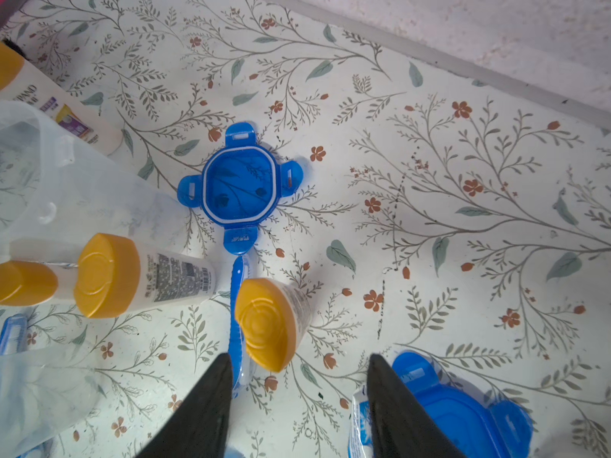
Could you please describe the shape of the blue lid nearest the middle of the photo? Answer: It is roughly round with slightly angular edges, and it has four rounded tabs sticking out around it.
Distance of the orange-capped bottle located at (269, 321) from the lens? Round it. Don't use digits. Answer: five inches
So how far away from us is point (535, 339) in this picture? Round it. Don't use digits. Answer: eight inches
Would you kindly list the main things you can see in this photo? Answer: I can see bottles with orange caps, clear plastic containers, blue lids with side tabs, a blue stick-like item and dark gripper fingers, all over a patterned surface.
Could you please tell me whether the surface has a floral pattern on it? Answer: Yes, the surface is decorated with a pattern of flowers, leaves and vines.
